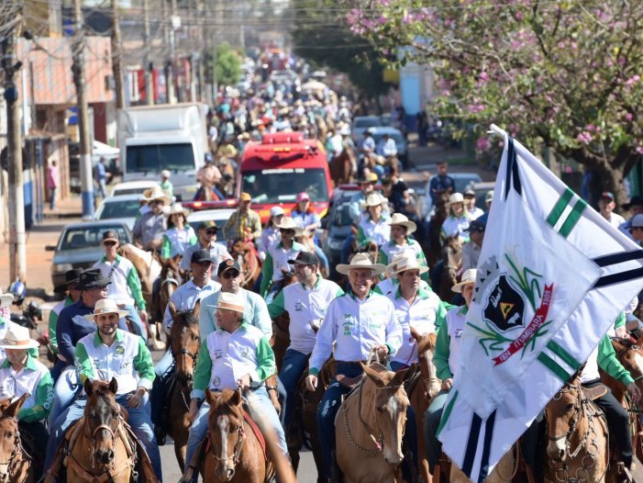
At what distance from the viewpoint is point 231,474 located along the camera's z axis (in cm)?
998

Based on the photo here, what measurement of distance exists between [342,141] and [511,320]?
3839 cm

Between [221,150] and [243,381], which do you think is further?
[221,150]

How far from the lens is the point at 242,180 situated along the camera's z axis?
90.2ft

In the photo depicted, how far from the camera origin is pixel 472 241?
17.7 m

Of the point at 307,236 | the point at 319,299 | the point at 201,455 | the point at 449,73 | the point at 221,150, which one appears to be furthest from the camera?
the point at 221,150

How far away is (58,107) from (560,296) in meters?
43.3

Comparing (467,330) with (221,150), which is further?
(221,150)

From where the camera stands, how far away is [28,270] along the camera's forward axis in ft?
102

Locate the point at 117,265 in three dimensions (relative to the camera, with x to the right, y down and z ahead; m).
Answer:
(-2.50, 0.30, 16.72)

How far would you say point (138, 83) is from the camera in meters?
73.7

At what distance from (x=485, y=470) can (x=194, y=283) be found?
20.5 ft

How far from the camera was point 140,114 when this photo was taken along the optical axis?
134 ft

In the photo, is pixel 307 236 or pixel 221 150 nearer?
pixel 307 236

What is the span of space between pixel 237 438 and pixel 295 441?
2.53 m

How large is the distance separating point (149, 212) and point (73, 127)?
36.2 metres

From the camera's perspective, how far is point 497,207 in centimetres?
897

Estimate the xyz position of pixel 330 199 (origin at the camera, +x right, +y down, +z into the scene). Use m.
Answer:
(0.18, -0.84, 27.22)

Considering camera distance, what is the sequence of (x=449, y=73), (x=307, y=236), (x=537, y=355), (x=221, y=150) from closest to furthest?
(x=537, y=355) → (x=307, y=236) → (x=449, y=73) → (x=221, y=150)

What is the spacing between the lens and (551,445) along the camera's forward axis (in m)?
9.78

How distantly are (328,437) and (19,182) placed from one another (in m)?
17.6

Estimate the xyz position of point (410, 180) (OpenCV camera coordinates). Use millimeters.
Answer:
(3087, -2116, 47159)

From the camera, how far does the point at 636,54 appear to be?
21.0m
